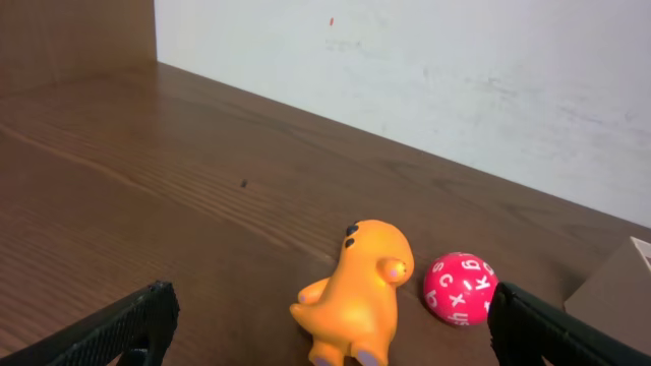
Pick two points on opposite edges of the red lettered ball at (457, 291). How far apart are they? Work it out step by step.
Physical size ≈ 6.2 cm
Endpoints: (448, 321), (469, 254)
Size in the image = √((469 - 448)² + (321 - 254)²) = 70 px
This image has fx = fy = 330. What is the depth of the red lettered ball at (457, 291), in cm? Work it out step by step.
Distance = focal length × physical size / size in the image = 330 × 6.2 / 70 = 29.2 cm
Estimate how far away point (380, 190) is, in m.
0.47
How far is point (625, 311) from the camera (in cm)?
26.2
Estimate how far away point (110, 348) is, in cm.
6.9
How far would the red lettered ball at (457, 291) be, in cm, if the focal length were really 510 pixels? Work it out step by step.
Distance = focal length × physical size / size in the image = 510 × 6.2 / 70 = 45.2 cm
